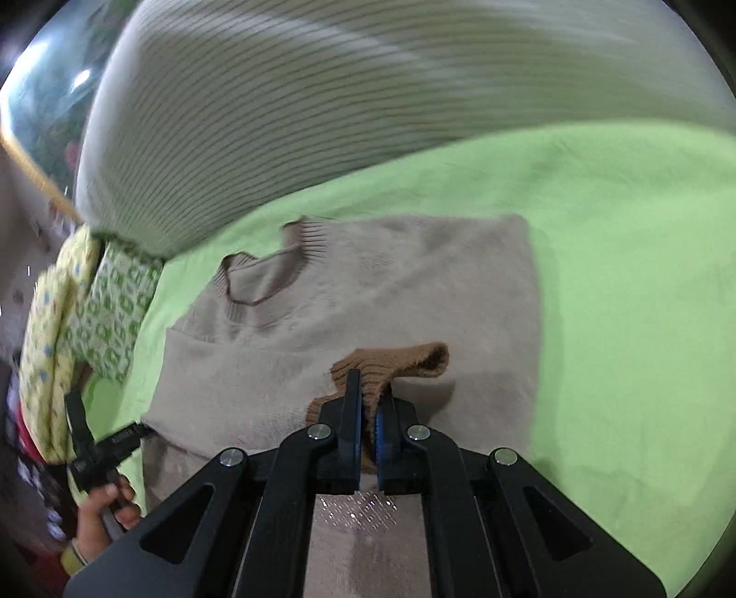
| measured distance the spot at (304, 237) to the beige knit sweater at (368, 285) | 9.7 centimeters |
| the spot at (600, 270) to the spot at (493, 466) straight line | 15.4 centimeters |
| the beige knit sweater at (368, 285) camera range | 21.4 centimeters |
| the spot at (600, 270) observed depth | 13.7 centimeters |
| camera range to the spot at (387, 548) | 12.9 centimeters |
